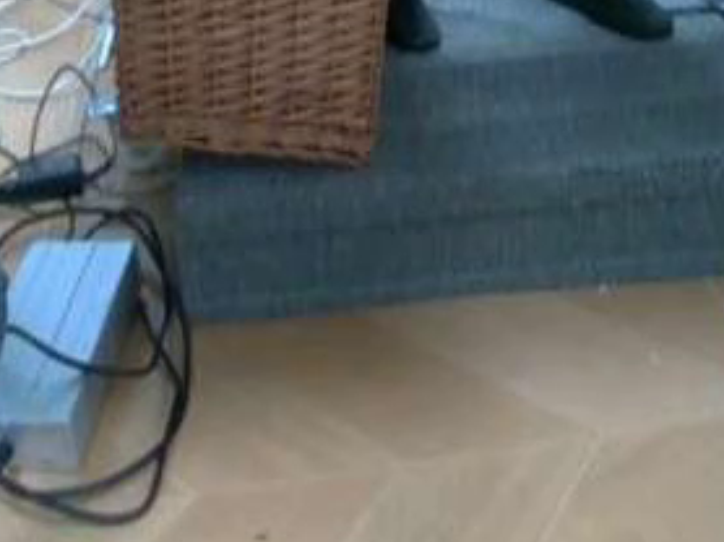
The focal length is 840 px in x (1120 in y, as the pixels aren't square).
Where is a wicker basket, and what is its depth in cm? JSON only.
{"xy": [248, 40], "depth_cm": 90.6}
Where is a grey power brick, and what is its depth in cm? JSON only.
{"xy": [74, 287], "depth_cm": 96.0}
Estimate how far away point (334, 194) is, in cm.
94.2
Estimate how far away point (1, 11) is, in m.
1.75
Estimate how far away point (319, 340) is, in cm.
95.2
